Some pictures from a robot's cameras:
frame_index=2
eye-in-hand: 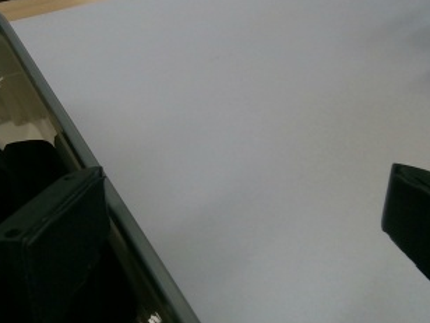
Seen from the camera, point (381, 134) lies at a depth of 26.5 cm.
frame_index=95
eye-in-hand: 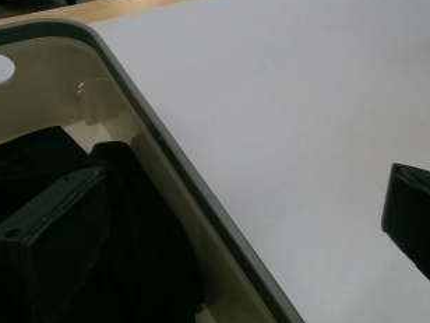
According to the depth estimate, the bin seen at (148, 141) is 16.7 cm from the camera.
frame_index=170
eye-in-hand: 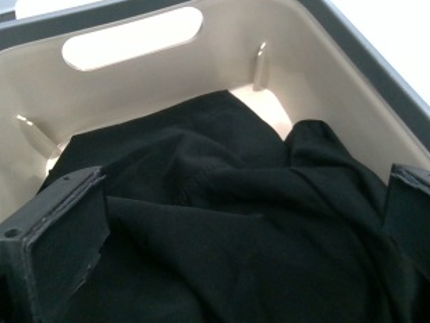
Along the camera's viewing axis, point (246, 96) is 23.1 cm out.
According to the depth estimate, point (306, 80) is 18.7 cm from the camera.
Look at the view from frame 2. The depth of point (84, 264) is 7.9 cm.
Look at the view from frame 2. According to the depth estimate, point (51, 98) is 13.3 cm from the camera.
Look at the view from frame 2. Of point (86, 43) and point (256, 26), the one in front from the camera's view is point (86, 43).
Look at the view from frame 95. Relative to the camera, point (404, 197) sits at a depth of 8.1 cm.
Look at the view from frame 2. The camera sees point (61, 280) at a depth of 6.9 cm.
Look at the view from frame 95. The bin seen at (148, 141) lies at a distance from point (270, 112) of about 15.7 cm.
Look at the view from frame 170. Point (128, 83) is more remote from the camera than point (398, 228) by 10.9 cm.
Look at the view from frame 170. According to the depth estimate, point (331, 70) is 16.0 cm from the camera.
